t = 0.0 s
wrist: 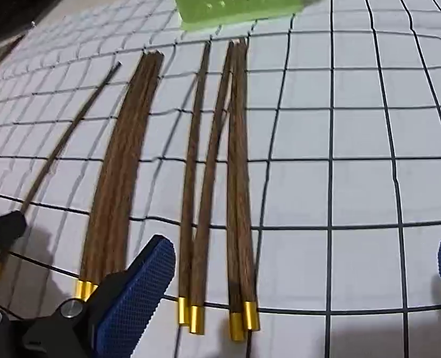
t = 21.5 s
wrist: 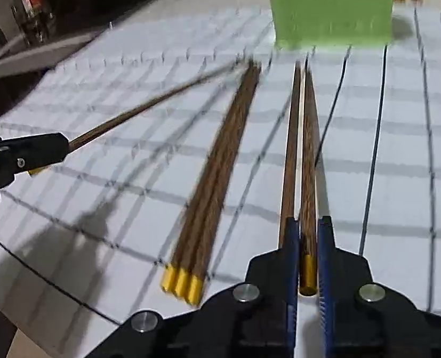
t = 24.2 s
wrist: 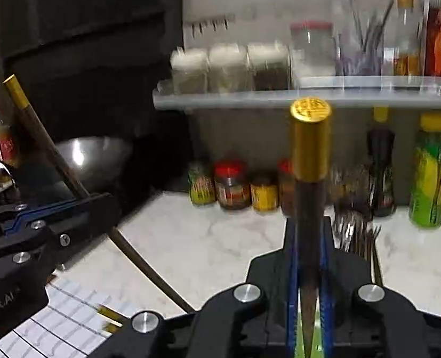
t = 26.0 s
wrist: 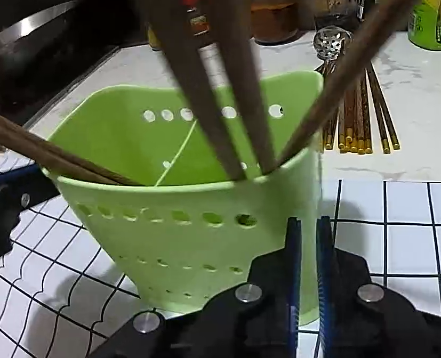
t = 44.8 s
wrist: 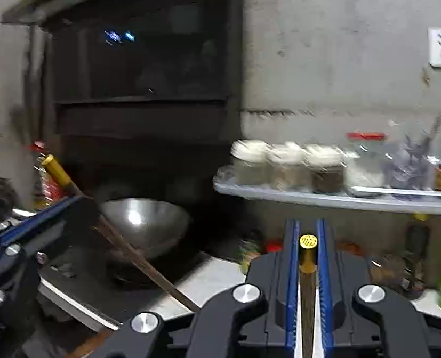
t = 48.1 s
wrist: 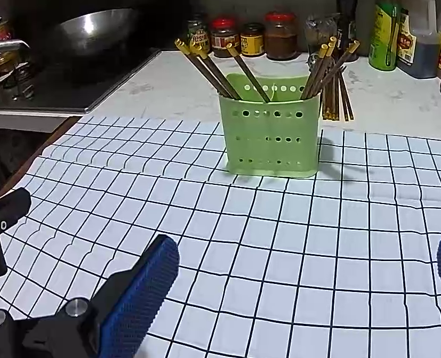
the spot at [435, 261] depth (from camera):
325 millimetres
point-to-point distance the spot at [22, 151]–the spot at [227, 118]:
1034 millimetres
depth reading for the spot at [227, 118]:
450 millimetres
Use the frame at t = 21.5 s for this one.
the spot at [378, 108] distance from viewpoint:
239 millimetres
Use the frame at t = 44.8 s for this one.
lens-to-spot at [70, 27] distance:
1086 millimetres
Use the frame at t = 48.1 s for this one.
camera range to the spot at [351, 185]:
450 millimetres
